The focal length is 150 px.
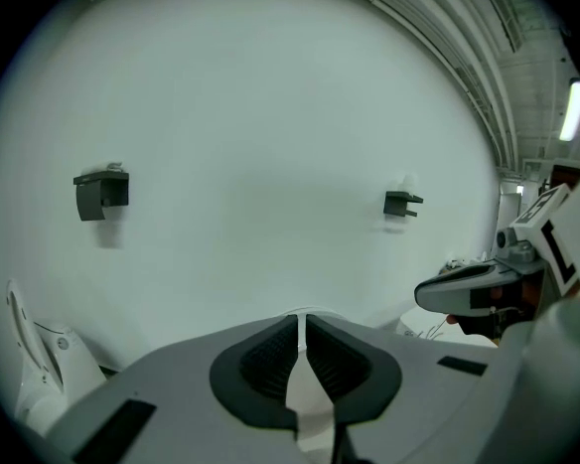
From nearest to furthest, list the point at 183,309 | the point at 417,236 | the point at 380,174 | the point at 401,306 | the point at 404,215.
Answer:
the point at 183,309 < the point at 380,174 < the point at 404,215 < the point at 417,236 < the point at 401,306

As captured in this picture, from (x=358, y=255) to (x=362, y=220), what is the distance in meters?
0.155

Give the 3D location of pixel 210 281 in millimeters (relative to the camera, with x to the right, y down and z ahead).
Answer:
(-271, 164, 464)

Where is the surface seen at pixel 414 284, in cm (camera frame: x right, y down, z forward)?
(83.4, 34.9, 78.5)

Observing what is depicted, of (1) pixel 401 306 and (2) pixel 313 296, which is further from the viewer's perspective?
(1) pixel 401 306

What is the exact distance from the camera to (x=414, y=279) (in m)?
0.772

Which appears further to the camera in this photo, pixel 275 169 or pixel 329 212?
pixel 329 212

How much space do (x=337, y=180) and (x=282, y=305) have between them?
0.515 m

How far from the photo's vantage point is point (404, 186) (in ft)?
1.816

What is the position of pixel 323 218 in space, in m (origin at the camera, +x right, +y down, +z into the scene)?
(0.117, -0.050, 0.522)

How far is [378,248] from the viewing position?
625mm

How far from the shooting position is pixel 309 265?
546mm

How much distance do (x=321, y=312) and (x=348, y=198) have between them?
49.8 centimetres

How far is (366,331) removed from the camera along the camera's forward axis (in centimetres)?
7.1

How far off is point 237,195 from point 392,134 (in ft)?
2.288

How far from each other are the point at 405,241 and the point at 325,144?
0.639 metres

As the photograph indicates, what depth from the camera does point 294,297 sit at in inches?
21.99

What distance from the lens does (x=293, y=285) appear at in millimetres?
546

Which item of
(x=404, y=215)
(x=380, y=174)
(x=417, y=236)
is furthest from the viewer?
(x=417, y=236)

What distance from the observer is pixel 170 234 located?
406 millimetres

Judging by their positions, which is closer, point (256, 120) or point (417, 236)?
point (256, 120)

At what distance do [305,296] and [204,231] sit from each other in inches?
17.30

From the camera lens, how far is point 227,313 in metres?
0.501
